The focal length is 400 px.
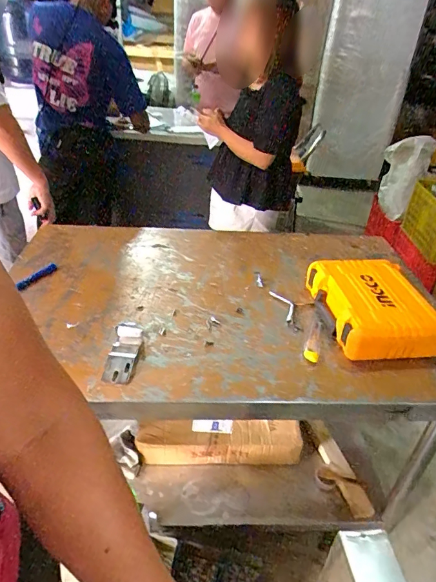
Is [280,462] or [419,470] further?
[280,462]

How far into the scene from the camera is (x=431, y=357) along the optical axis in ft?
3.011

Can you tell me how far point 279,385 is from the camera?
0.845 m

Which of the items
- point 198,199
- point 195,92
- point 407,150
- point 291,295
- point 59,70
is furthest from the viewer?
point 195,92

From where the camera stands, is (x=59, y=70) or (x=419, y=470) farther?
(x=59, y=70)

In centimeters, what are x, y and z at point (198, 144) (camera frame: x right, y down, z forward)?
(-9.6, -71.5, 197.1)

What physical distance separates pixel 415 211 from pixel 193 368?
1885mm

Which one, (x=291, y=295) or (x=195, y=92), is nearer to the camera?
(x=291, y=295)

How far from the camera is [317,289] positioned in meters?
1.044

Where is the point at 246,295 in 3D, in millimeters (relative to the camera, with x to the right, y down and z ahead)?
(77, 11, 1106)

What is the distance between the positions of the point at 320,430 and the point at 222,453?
360mm

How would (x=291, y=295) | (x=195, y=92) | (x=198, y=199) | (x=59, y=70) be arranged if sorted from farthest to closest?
(x=195, y=92), (x=198, y=199), (x=59, y=70), (x=291, y=295)

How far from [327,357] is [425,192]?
152.3 centimetres

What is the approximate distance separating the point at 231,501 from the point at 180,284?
71.9cm

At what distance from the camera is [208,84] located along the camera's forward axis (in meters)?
2.332

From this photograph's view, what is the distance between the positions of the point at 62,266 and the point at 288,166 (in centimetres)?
117.8

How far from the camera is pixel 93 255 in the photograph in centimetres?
125.7

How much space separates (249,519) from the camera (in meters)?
1.239

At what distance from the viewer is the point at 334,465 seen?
1.387 meters

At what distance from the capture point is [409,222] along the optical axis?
92.92 inches

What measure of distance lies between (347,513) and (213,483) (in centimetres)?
42.3

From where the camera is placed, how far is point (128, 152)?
2.169m

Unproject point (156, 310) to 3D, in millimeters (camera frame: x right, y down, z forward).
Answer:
(-157, 48, 1029)
